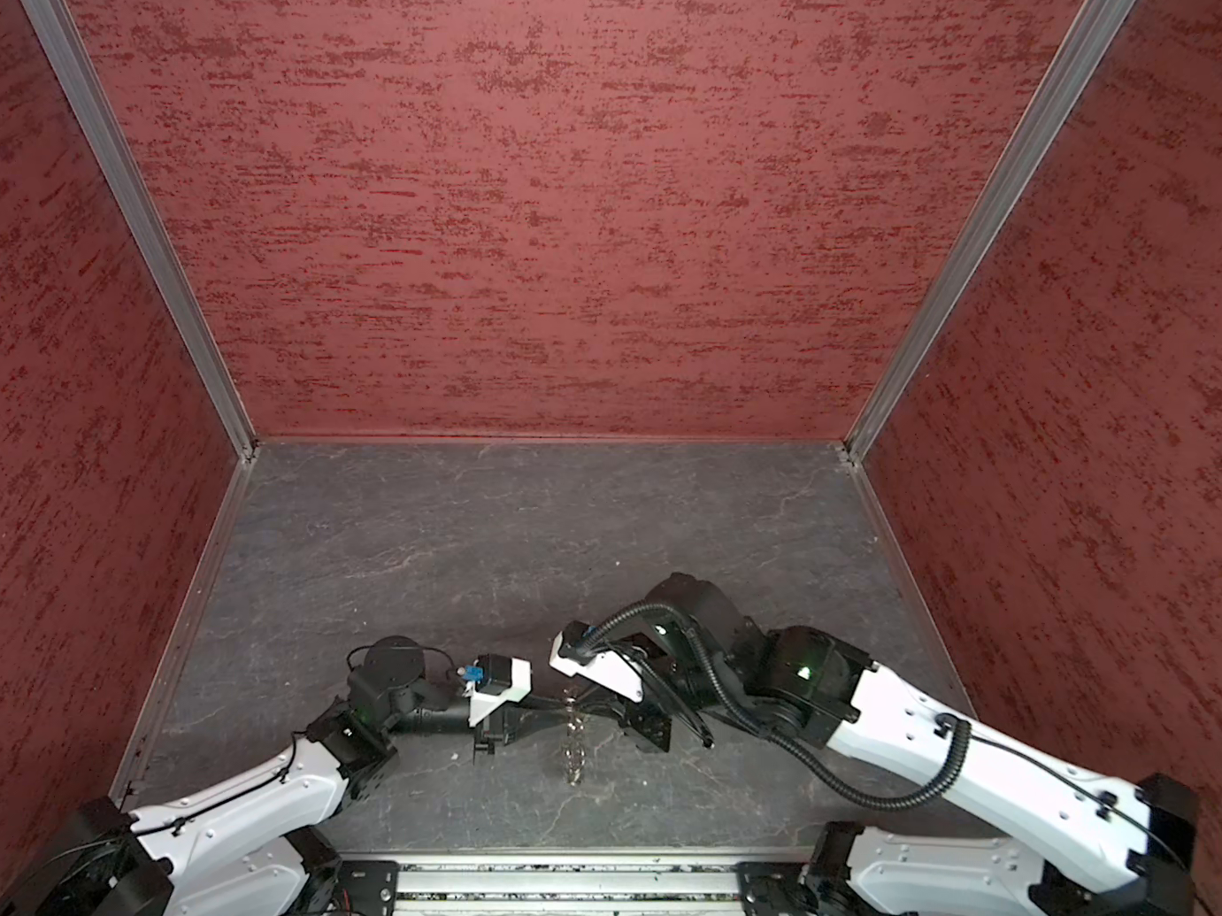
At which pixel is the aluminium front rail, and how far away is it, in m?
(710, 892), 0.767 m
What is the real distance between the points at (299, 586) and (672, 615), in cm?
71.0
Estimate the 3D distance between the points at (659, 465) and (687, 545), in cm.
18.9
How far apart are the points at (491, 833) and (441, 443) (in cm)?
70.5
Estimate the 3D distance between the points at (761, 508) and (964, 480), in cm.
30.5
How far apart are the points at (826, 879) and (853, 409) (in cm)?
85.8
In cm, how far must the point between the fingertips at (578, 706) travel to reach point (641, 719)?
10.5
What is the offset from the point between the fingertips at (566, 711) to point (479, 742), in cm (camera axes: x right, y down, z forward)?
-9.1, 1.3, -5.6
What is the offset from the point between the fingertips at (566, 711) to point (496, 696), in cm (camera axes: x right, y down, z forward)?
-7.2, -4.0, -8.1
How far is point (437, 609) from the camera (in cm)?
100.7
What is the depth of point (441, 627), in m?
0.988
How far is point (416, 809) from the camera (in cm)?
81.9
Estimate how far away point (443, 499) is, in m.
1.153
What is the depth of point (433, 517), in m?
1.127
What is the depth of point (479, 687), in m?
0.609
